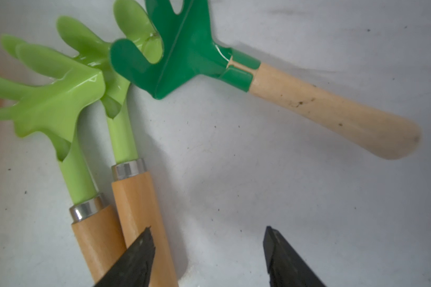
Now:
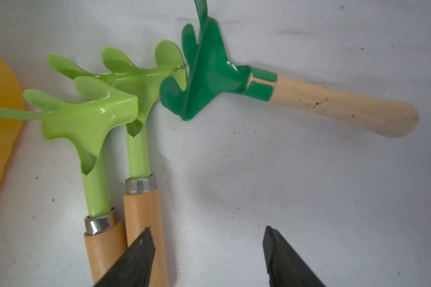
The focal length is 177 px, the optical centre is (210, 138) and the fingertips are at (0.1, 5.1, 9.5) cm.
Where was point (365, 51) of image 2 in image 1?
[370, 33]
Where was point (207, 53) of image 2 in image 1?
[191, 29]
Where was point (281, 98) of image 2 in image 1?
[261, 90]
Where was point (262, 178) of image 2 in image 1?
[245, 178]
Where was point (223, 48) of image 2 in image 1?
[209, 26]
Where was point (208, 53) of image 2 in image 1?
[192, 29]
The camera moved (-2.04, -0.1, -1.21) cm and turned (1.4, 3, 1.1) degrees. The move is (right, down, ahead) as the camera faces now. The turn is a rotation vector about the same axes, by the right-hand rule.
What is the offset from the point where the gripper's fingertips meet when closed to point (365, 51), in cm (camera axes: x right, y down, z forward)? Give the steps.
In image 1: (370, 33)
Lens distortion: small
Corrected for the turn = (370, 33) rotated by (-1.4, -3, -1.1) degrees = (350, 40)
Shift in x = 350 − 365 = -15 px
Pixels from centre = 350 − 210 = 140 px
Depth = (focal length × move right − pixels from centre × move ahead) ÷ shift = (177 × (-2.04) − 140 × (-1.21)) ÷ (-15) = (-361.08 − (-169.4)) ÷ (-15) = -191.68 ÷ (-15) = 12.8 cm
Right of the camera ≈ 11.3 cm
Down from the camera ≈ -5.9 cm
From the fingertips = (right, down, depth) − fingertips = (11.3, -5.9, 12.8) − (0.1, 5.1, 9.5) = (11.2, -11.0, 3.3) cm
Between the fingers? no
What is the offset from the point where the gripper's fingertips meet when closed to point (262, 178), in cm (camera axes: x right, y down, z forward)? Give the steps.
In image 1: (245, 178)
Lens distortion: small
Corrected for the turn = (245, 178) rotated by (-1.4, -3, -1.1) degrees = (236, 182)
Shift in x = 236 − 262 = -26 px
Pixels from centre = 236 − 210 = 26 px
Depth = (focal length × move right − pixels from centre × move ahead) ÷ shift = (177 × (-2.04) − 26 × (-1.21)) ÷ (-26) = (-361.08 − (-31.46)) ÷ (-26) = -329.62 ÷ (-26) = 12.7 cm
Right of the camera ≈ 3.7 cm
Down from the camera ≈ 2.7 cm
From the fingertips = (right, down, depth) − fingertips = (3.7, 2.7, 12.7) − (0.1, 5.1, 9.5) = (3.6, -2.4, 3.2) cm
Between the fingers? no
